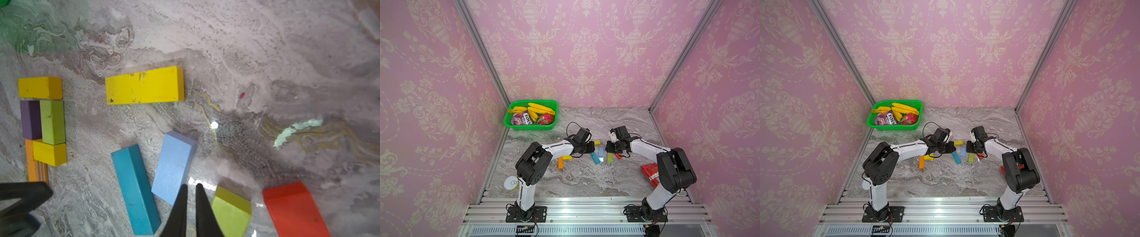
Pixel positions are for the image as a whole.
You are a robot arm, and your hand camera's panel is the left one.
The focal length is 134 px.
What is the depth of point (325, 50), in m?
0.090
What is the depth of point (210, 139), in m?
0.123
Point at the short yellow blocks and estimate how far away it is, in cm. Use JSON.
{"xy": [40, 88], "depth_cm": 19.5}
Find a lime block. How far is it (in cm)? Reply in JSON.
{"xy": [52, 121], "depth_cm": 19.2}
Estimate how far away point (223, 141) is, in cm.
12.0
